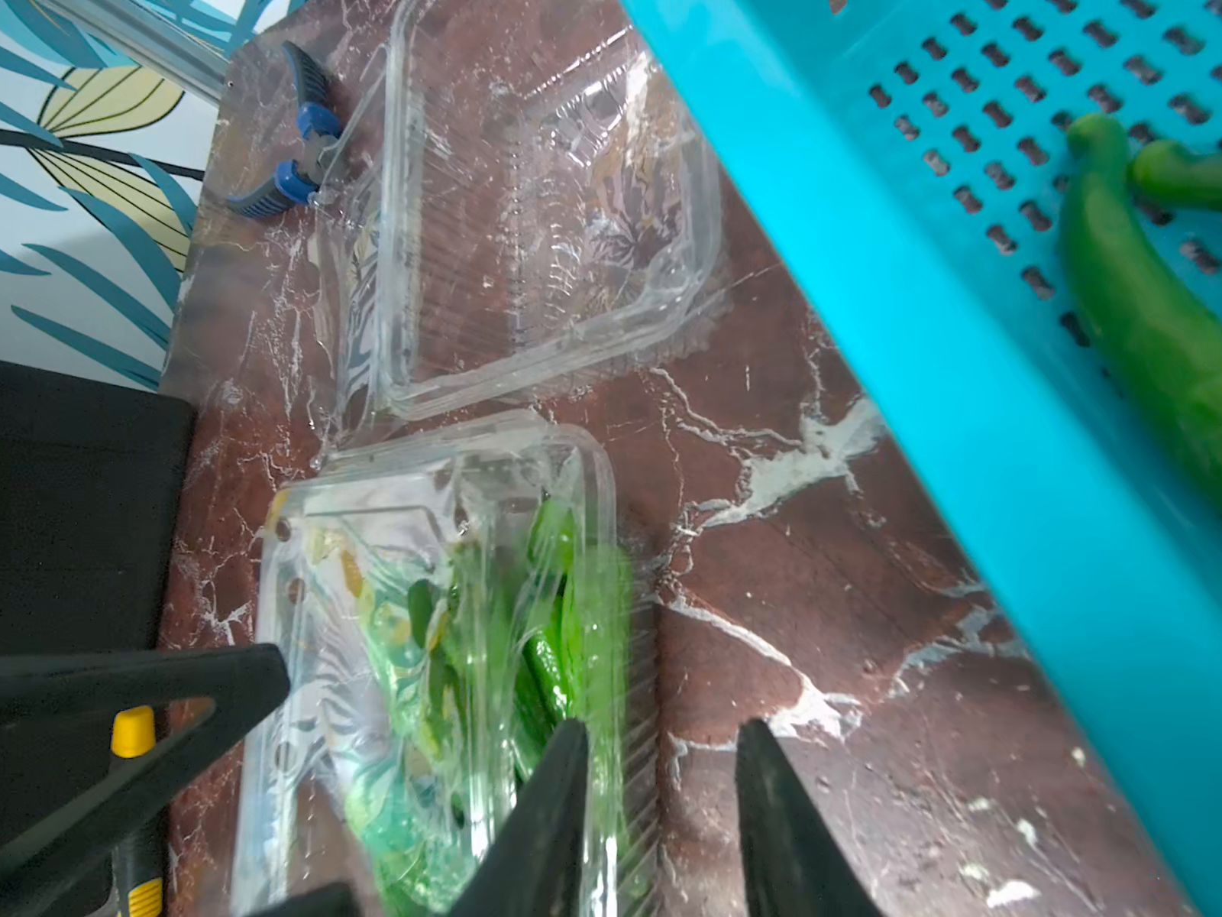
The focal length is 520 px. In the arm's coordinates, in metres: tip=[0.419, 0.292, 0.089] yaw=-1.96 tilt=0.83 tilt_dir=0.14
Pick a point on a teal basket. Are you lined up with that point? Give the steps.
Teal basket: pixel (881, 116)
Going straight down, the gripper lands at: (775, 679)
Gap right in the picture ≈ 0.045 m
Gap up in the picture ≈ 0.162 m
Picture right, in the arm's axes = (cos(yaw), sin(yaw)) = (cos(-1.96), sin(-1.96)) = (-0.379, -0.925)
Picture up, in the arm's axes = (-sin(yaw), cos(yaw)) = (0.925, -0.379)
Move = gap right * picture right + gap up * picture up = 0.045 * (-0.379, -0.925) + 0.162 * (0.925, -0.379) = (0.133, -0.103) m
Goal = tip + move = (0.419, 0.292) + (0.133, -0.103) = (0.552, 0.189) m
Distance to move = sqrt(0.133^2 + (-0.103)^2) = 0.168 m
Lined up (within 0.02 m)? 0.168 >= 0.02, so no
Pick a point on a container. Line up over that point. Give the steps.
Container: pixel (541, 186)
Going straight down, the gripper lands at: (775, 679)
Gap right in the picture ≈ -0.100 m
Gap up in the picture ≈ 0.194 m
Picture right, in the arm's axes = (cos(yaw), sin(yaw)) = (cos(-1.96), sin(-1.96)) = (-0.379, -0.925)
Picture up, in the arm's axes = (-sin(yaw), cos(yaw)) = (0.925, -0.379)
Move = gap right * picture right + gap up * picture up = -0.100 * (-0.379, -0.925) + 0.194 * (0.925, -0.379) = (0.217, 0.019) m
Goal = tip + move = (0.419, 0.292) + (0.217, 0.019) = (0.636, 0.311) m
Distance to move = sqrt(0.217^2 + 0.019^2) = 0.218 m
Lined up already (within 0.02 m)? 0.218 >= 0.02, so no
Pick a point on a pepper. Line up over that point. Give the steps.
Pepper: pixel (1156, 348)
Going straight down, the gripper lands at: (775, 679)
Gap right in the picture ≈ 0.093 m
Gap up in the picture ≈ 0.074 m
Picture right, in the arm's axes = (cos(yaw), sin(yaw)) = (cos(-1.96), sin(-1.96)) = (-0.379, -0.925)
Picture up, in the arm's axes = (-sin(yaw), cos(yaw)) = (0.925, -0.379)
Move = gap right * picture right + gap up * picture up = 0.093 * (-0.379, -0.925) + 0.074 * (0.925, -0.379) = (0.033, -0.114) m
Goal = tip + move = (0.419, 0.292) + (0.033, -0.114) = (0.452, 0.178) m
Distance to move = sqrt(0.033^2 + (-0.114)^2) = 0.119 m
Lined up already (within 0.02 m)? 0.119 >= 0.02, so no
